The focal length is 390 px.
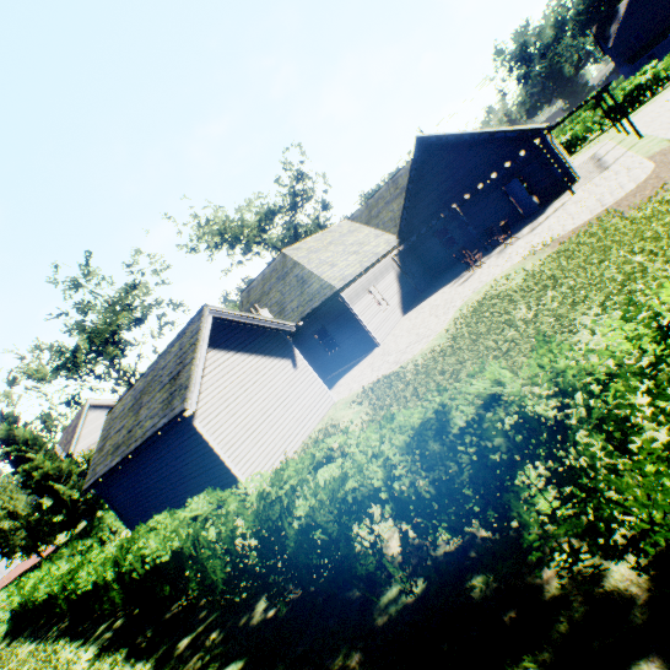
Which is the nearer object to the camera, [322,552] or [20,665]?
[322,552]

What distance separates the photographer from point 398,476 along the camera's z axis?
3975mm

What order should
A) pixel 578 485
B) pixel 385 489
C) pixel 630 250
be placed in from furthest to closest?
1. pixel 630 250
2. pixel 385 489
3. pixel 578 485

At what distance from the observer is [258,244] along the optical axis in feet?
162

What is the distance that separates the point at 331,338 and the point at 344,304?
8.84 feet

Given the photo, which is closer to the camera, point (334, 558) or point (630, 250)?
point (334, 558)

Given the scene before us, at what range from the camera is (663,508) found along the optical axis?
2.70 meters

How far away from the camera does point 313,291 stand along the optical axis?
68.4ft

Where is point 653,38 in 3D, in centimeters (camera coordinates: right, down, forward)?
(4517, -4210, 5381)

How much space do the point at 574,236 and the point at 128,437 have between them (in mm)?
17225

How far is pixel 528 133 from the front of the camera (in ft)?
67.9

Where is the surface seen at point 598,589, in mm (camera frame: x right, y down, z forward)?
(2233, 2150, 3432)

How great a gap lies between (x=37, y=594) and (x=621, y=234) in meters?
25.2

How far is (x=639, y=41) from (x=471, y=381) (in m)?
79.0

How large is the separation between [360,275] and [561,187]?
12.4m

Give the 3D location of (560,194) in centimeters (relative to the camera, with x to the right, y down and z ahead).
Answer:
(1251, -784, 2147)

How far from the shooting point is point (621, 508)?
2888mm

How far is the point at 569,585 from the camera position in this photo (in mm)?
3618

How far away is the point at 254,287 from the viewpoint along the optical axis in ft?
91.2

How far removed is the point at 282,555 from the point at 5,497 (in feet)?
90.7

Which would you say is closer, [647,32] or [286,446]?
[286,446]

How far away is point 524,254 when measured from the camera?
15.1 metres

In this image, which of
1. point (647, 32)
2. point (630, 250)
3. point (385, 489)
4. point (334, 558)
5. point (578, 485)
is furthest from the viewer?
point (647, 32)
